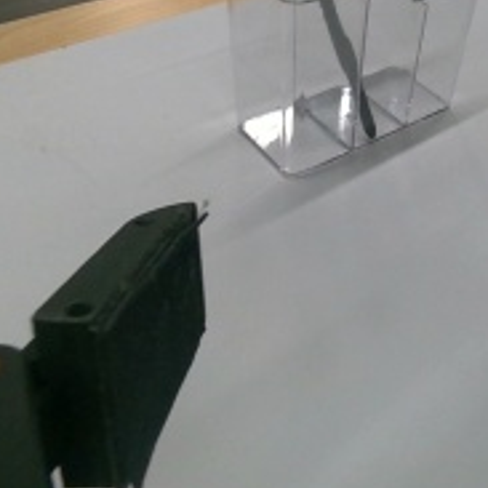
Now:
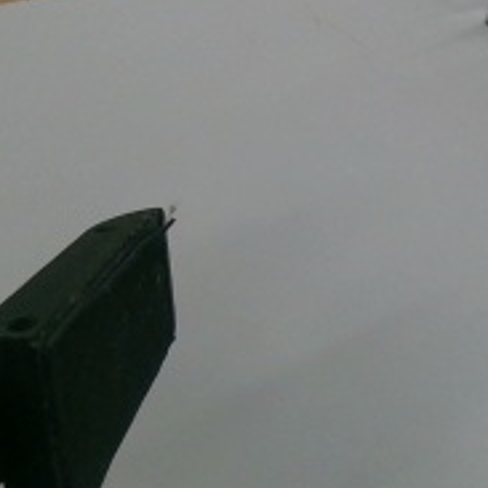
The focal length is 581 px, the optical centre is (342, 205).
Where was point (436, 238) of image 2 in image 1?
hidden
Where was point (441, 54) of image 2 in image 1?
[178, 177]
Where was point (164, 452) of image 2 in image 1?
out of view
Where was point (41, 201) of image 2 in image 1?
out of view
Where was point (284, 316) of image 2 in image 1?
out of view
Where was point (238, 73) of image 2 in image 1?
out of view
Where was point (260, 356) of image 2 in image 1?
out of view
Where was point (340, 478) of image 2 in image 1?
out of view
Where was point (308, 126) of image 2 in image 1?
out of view
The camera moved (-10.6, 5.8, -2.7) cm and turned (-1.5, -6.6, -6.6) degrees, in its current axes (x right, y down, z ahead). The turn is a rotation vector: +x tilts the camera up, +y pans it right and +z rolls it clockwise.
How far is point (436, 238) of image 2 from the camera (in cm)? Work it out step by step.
Same point in image 1: hidden, so can't triangulate
Estimated depth ~ 24.4 cm
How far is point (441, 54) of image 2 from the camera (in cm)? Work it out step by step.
Same point in image 1: (178, 177)
Lens distortion: small
With the camera's turn undone = (178, 177) rotated by (1.5, 6.6, 6.6) degrees = (253, 148)
Disparity in x = 253 - 441 = -188 px
Pixels from centre = 253 - 342 = -89 px
Depth = (focal length * move right - pixels from centre * move ahead) / disparity = (581 * (-10.6) - (-89) * (-2.7)) / (-188) = (-6158.6 - 240.3) / (-188) = -6398.9 / (-188) = 34.0 cm
